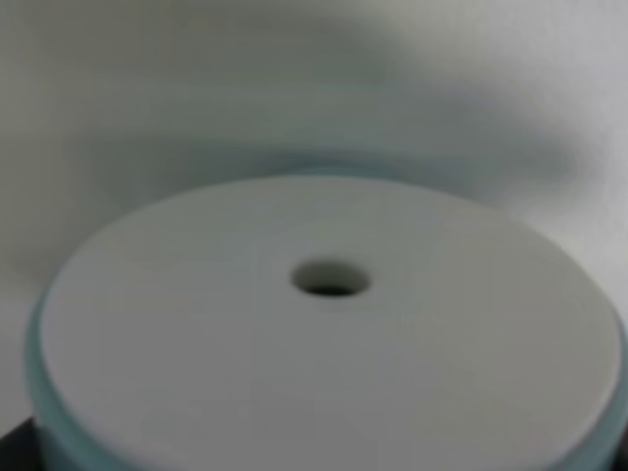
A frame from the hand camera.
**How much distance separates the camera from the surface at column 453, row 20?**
0.116 m

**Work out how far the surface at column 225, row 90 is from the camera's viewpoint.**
0.124 m

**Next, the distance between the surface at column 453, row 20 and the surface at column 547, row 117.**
0.028 m

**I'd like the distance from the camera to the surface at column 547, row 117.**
0.122 m

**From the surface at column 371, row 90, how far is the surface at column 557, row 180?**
0.044 m

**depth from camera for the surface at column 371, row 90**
0.122 m

